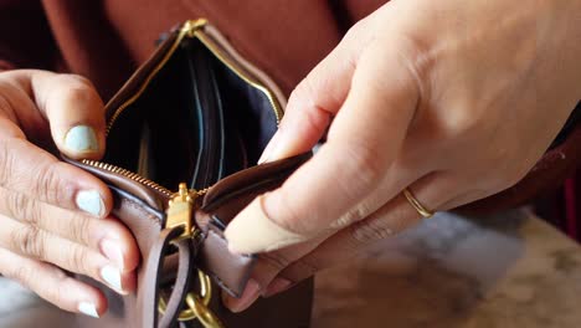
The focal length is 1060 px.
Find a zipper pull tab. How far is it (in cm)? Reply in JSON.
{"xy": [181, 211], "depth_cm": 32.2}
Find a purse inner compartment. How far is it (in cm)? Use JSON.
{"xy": [193, 122], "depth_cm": 42.6}
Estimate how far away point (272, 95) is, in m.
0.399
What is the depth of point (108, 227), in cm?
34.7
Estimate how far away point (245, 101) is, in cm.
42.4
